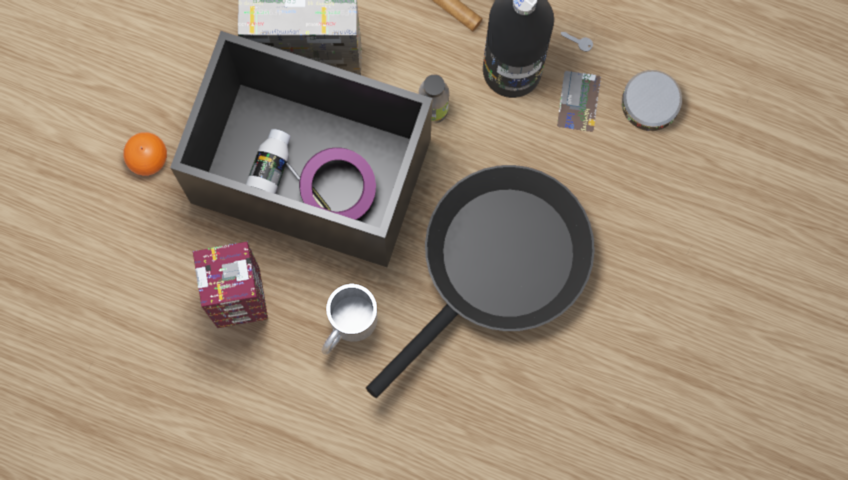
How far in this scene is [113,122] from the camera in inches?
102.39

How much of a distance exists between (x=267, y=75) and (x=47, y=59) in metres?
0.353

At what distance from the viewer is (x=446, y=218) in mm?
2557

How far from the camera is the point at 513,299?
100.34 inches

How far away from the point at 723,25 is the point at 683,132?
0.575 feet

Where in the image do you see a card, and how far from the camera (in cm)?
(579, 101), 260.9 cm

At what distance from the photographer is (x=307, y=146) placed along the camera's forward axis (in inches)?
102.05

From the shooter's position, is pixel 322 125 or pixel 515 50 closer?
pixel 515 50

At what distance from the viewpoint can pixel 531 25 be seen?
2.350m

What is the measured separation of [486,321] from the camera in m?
2.513

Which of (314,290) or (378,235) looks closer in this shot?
(378,235)

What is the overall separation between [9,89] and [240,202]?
1.407 feet

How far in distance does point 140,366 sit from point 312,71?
1.622 ft

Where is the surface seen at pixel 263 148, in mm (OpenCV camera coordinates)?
(-229, -130, 2541)

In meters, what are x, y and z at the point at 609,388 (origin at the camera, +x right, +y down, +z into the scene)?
(0.263, 0.211, 2.528)

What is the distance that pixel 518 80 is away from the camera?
8.274 feet

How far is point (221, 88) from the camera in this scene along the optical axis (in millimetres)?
2478
